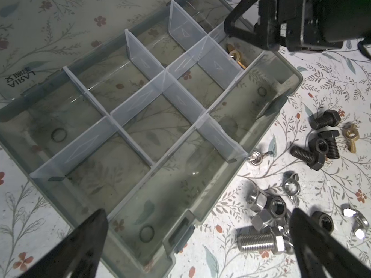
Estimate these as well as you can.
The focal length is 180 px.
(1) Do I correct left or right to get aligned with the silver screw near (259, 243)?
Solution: right
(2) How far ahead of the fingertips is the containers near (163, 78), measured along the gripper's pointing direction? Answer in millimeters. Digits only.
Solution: 140
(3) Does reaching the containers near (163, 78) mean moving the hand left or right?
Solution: left
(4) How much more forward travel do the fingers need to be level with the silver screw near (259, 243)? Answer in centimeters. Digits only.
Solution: 6
